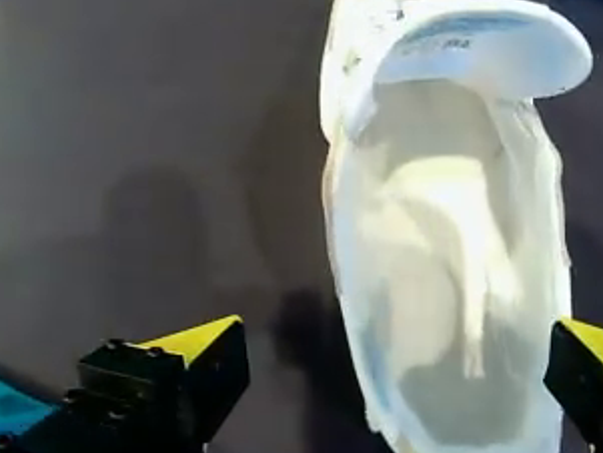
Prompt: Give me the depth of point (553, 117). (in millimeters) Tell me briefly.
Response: Point (553, 117) appears at a camera distance of 227mm.

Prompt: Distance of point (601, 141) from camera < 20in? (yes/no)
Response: yes

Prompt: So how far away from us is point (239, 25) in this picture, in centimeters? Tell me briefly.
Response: From where the picture was taken, point (239, 25) is about 28.5cm away.

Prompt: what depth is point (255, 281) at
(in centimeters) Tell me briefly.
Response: The camera sees point (255, 281) at a depth of 24.9cm.

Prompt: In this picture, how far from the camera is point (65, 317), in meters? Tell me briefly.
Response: The distance between the lens and point (65, 317) is 0.274m.

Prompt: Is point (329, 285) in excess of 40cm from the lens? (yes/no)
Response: no

